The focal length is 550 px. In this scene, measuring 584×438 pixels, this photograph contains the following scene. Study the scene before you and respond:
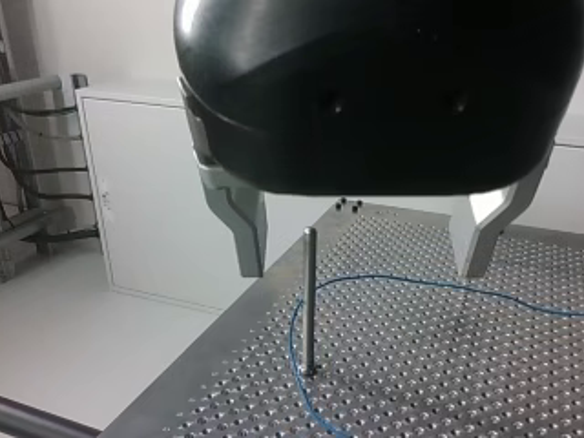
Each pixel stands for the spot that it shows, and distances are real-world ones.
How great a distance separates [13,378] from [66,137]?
0.910 metres

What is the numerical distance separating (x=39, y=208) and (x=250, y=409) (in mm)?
1927

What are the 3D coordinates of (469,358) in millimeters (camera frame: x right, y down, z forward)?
(185, 146, 566)

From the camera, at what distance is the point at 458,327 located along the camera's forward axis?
618mm

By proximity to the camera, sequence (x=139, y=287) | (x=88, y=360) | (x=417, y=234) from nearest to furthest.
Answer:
(x=417, y=234), (x=88, y=360), (x=139, y=287)

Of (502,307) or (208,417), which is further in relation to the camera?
(502,307)

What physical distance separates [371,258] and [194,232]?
1065 millimetres

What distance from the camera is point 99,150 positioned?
5.849ft

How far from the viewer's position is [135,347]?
167.9cm

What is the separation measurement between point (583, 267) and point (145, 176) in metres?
1.331

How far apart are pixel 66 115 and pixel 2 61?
25.7 centimetres

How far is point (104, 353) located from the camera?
165.8 centimetres

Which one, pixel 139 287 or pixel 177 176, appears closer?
pixel 177 176

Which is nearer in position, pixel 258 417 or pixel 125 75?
pixel 258 417

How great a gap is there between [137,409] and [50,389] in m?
1.169

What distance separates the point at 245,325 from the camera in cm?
62.6

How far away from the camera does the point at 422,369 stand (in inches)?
21.67

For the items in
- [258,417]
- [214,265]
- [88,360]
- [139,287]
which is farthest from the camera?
[139,287]

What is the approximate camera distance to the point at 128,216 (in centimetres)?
183.8

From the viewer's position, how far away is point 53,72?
2.066 meters

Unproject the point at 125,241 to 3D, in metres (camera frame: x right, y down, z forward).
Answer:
(-0.557, 0.077, 1.887)

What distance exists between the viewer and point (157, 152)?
1.699m

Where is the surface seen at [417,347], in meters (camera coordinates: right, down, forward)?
(0.134, 0.138, 0.585)
